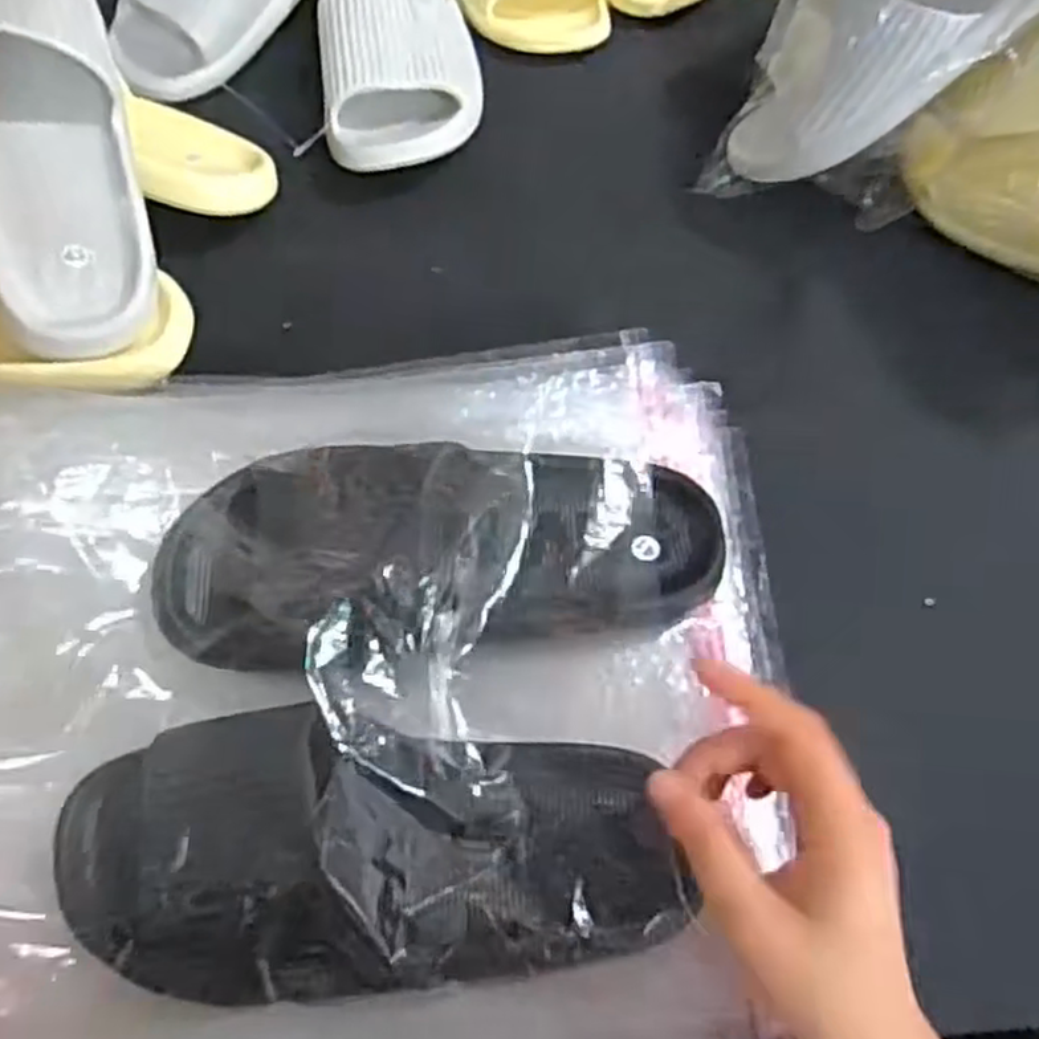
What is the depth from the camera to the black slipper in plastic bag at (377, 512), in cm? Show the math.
Edge pixels: (150, 580), (721, 512)
True size parallel to the image plane: about 25.5 cm
Size in the image = sqrt((721 - 150)^2 + (580 - 512)^2) = 575 px
Focal length: about 930 px
Depth = focal length * true size / size in the image = 930 * 25.5 / 575 = 41.2 cm
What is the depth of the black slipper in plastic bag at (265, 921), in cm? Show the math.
Edge pixels: (55, 886), (656, 815)
True size parallel to the image plane: about 23.5 cm
Size in the image = sqrt((656 - 55)^2 + (886 - 815)^2) = 605 px
Depth = focal length * true size / size in the image = 930 * 23.5 / 605 = 36.1 cm
